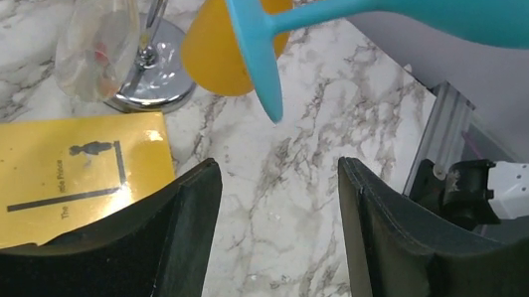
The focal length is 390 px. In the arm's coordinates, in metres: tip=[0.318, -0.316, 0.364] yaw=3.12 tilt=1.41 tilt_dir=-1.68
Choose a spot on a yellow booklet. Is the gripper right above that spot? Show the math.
Yellow booklet: at (52, 176)
Spot straight below the gripper: (144, 275)
Offset right in the picture ≈ -0.110 m
Offset up in the picture ≈ 0.088 m
Picture right, in the arm's axes = (cos(yaw), sin(yaw)) = (cos(3.12), sin(3.12)) = (-1.000, 0.022)
Picture up, in the arm's axes = (-sin(yaw), cos(yaw)) = (-0.022, -1.000)
Move = offset right · picture right + offset up · picture up = -0.110 · (-1.000, 0.022) + 0.088 · (-0.022, -1.000) = (0.108, -0.090) m
Target = tip + move = (0.318, -0.316) + (0.108, -0.090) = (0.426, -0.406) m
Length of the move = √(0.108² + (-0.090)²) = 0.141 m
Lined up (within 0.02 m)? 0.141 ≥ 0.02, so no
